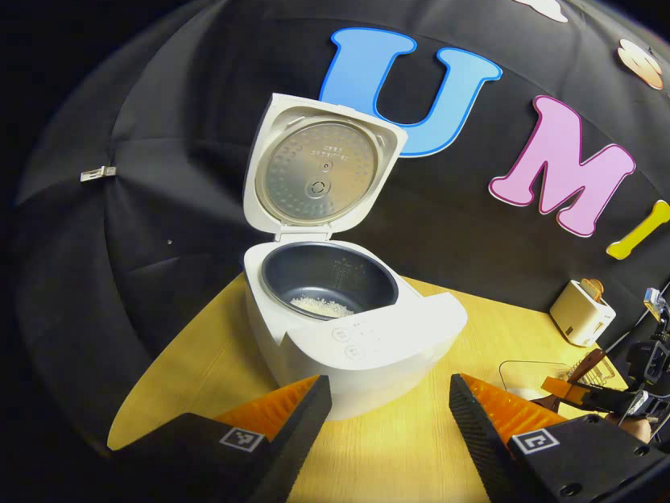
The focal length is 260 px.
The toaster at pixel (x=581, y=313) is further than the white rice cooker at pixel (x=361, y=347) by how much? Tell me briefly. By about 28.1 centimeters.
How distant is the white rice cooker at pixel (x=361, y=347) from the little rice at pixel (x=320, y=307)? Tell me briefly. Straight line: 26.1 centimeters.
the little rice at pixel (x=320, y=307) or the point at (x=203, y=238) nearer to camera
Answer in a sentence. That's the little rice at pixel (x=320, y=307).
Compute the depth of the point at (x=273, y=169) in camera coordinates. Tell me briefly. Somewhere near 35.9 centimeters.
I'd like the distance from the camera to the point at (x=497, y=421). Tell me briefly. 6.8 centimeters from the camera.
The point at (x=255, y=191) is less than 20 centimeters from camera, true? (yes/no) No
